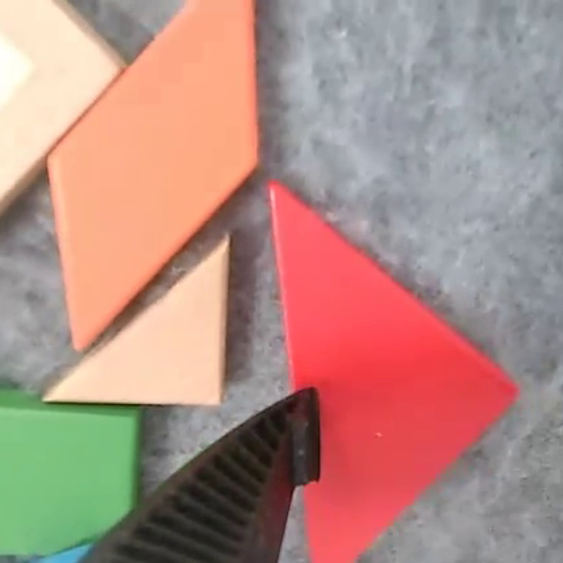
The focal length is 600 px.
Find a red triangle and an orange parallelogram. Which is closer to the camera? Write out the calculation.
Red triangle: at (378, 382), depth ≈ 12.5 cm
Orange parallelogram: at (155, 158), depth ≈ 10.3 cm
Depths: 10.3 < 12.5
Closer: orange parallelogram
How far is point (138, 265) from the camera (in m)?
0.11
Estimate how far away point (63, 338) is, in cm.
11.9
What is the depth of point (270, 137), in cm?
11.4
